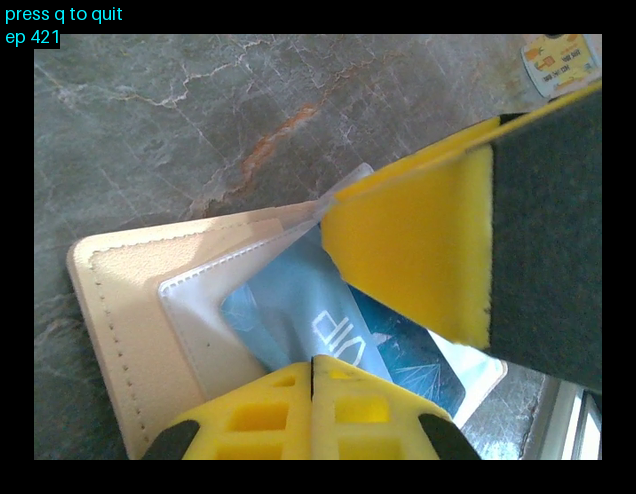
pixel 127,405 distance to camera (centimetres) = 7.3
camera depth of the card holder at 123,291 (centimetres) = 7.8
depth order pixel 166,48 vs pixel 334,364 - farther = pixel 166,48
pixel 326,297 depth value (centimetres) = 10.6
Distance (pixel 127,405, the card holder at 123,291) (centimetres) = 2.4
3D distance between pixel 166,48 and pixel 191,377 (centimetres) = 9.8
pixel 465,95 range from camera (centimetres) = 27.1
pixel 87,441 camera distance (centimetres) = 7.0
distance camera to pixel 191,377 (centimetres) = 8.2
